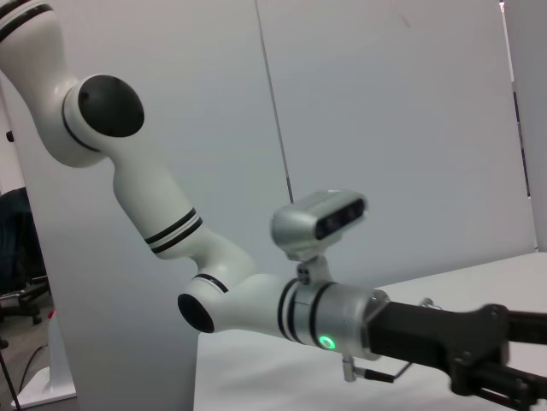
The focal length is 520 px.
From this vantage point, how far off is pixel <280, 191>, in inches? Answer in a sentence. The camera sees pixel <280, 191> at a depth of 36.0 in.
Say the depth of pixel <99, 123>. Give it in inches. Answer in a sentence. Pixel <99, 123> sits 19.9 in from the camera.
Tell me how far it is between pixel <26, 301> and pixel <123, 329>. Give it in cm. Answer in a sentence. As the crow flies, pixel <26, 301> to pixel <123, 329> is 301.4 cm.
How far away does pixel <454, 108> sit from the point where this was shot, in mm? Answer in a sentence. The estimated depth of pixel <454, 108> from the camera is 936 mm.
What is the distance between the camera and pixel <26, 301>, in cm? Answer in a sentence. Looking through the camera, pixel <26, 301> is about 349.5 cm away.
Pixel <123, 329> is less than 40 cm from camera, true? no
